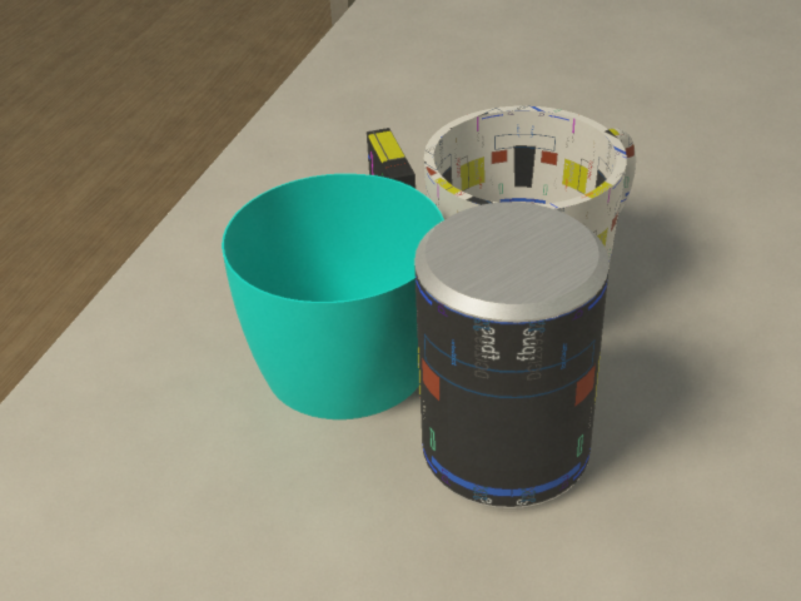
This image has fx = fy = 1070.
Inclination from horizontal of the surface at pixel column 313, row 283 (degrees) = 79
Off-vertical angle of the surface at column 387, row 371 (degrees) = 9
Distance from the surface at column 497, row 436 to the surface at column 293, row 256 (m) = 0.17
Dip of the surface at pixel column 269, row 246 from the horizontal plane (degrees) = 85
